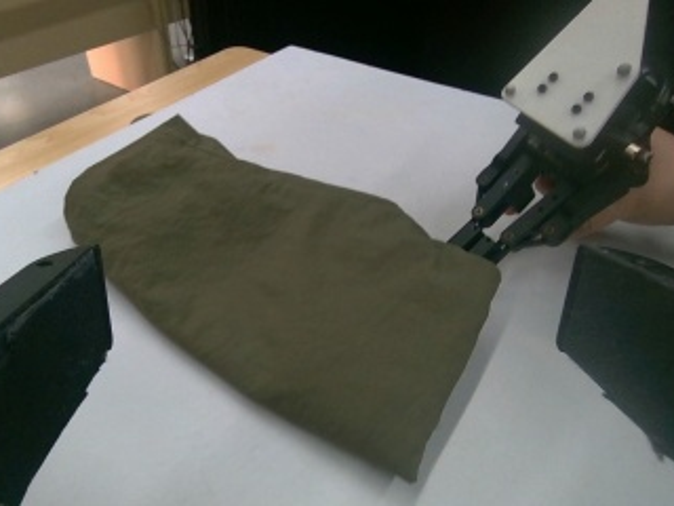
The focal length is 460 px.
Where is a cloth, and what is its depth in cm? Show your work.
Pixel: (276, 268)
Opposite edges: (78, 177), (461, 373)
Size in the image = √((461 - 78)² + (373 - 177)²) = 430 px
Actual size ≈ 26.9 cm
Distance = focal length · actual size / size in the image = 460 · 26.9 / 430 = 28.8 cm
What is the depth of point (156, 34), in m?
1.76
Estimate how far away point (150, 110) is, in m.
0.54
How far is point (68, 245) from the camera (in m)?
0.34
